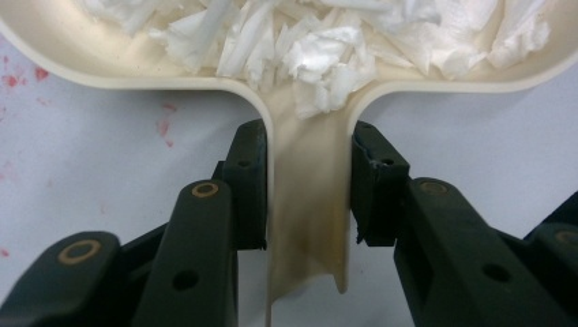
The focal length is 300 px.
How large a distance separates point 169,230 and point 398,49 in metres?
0.082

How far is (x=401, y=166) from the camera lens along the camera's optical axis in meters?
0.072

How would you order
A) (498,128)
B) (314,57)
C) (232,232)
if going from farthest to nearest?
(498,128)
(314,57)
(232,232)

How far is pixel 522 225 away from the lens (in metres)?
0.118

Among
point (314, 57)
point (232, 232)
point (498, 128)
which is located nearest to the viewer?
point (232, 232)

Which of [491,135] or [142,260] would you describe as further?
[491,135]

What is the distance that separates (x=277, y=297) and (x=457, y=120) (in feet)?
0.302

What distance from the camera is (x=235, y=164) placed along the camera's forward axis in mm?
71

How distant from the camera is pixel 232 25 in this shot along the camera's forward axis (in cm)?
8.7

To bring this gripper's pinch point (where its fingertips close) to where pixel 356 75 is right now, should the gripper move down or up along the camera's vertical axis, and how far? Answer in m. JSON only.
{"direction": "up", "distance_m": 0.022}

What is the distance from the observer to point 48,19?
8.6 cm

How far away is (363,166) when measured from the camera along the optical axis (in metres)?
0.079

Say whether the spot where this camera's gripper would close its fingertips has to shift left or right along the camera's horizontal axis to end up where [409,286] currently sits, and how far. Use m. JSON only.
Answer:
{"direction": "right", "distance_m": 0.024}

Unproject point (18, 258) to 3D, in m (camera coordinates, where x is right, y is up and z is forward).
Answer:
(-0.104, -0.036, 0.113)

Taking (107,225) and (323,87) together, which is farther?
(107,225)

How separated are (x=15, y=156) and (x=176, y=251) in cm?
9.2

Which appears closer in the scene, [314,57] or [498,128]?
[314,57]

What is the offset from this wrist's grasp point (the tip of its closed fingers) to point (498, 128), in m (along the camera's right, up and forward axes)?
(0.072, 0.008, 0.000)

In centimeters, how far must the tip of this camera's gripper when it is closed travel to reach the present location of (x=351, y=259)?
4.6

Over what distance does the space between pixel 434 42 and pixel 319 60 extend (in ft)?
0.117

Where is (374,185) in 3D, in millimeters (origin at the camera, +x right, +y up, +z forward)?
(21, -5, 73)

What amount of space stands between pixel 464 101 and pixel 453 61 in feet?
0.069

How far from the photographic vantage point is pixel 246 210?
7.3 cm

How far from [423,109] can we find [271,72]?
0.182ft

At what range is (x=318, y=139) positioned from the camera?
95mm

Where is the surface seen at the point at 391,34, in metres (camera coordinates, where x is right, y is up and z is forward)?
(0.031, 0.039, 0.088)

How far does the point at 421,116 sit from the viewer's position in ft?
0.346
